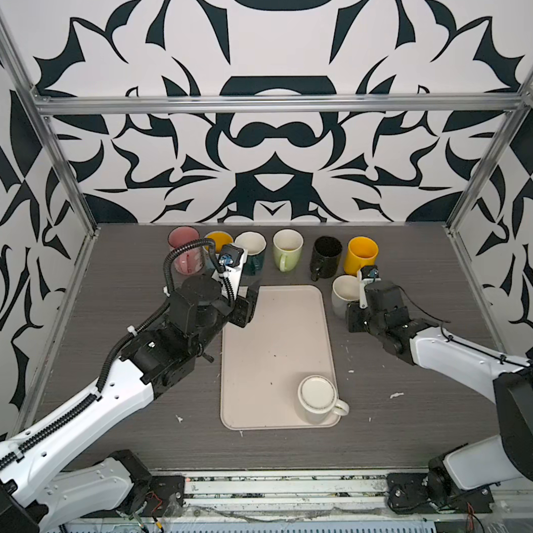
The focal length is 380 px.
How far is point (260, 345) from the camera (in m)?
0.959
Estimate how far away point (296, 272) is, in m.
1.112
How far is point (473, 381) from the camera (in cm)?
53.9
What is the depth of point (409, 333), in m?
0.655
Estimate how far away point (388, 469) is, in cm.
78.8
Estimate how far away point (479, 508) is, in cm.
73.4
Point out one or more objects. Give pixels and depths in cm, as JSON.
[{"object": "white mug", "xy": [318, 399], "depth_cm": 80.0}, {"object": "black mug", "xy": [325, 254], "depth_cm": 104.1}, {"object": "beige serving tray", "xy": [264, 364], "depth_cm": 93.2}, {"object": "aluminium base rail", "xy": [233, 498], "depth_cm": 76.3}]
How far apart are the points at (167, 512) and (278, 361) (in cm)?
38.4
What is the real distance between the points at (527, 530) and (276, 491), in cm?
47.1
